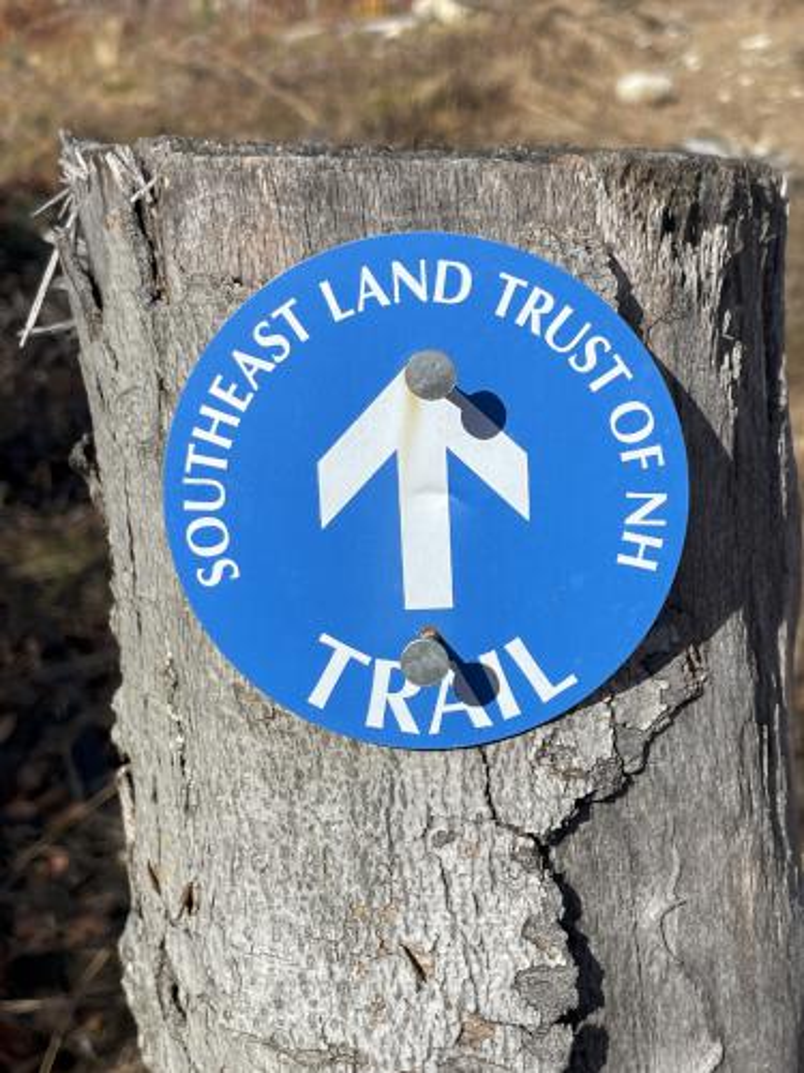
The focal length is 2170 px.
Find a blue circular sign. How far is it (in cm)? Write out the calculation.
Location: (427, 490)
Opposite edges: (170, 438), (680, 541)
Apparent size = √((680 - 170)² + (541 - 438)²) = 520 px
Actual size ≈ 10.0 cm
Distance = focal length × actual size / apparent size = 2170 × 10.0 / 520 = 41.7 cm
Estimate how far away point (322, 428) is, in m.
0.414
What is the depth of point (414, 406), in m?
0.414
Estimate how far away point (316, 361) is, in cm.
41.3
